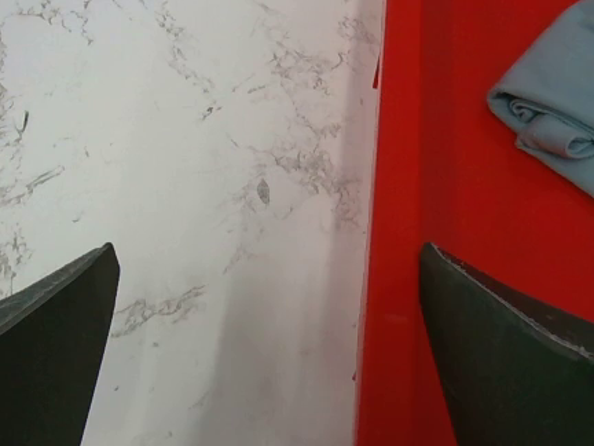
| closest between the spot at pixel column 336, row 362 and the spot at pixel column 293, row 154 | the spot at pixel column 336, row 362 |
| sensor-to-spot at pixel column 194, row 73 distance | 281 mm |
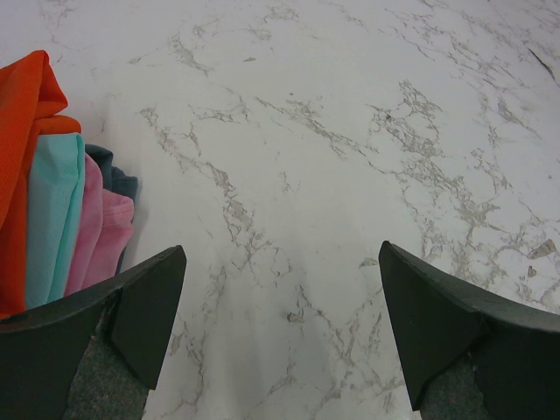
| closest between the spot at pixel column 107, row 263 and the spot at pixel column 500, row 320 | the spot at pixel column 500, row 320 |
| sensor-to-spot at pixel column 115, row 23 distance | 357 mm |
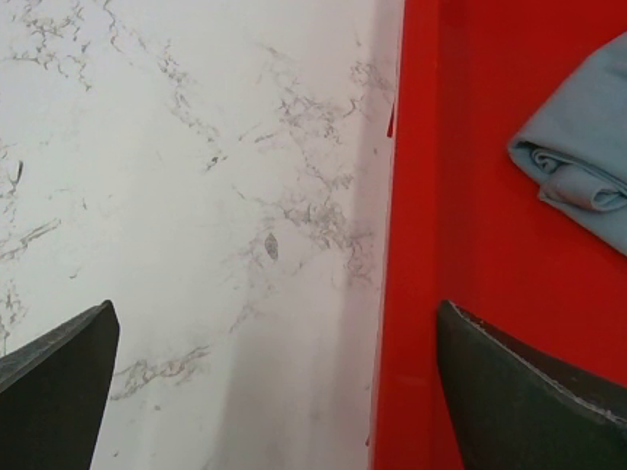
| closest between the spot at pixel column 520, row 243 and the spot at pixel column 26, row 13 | the spot at pixel column 520, row 243 |
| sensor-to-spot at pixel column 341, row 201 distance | 265 mm |
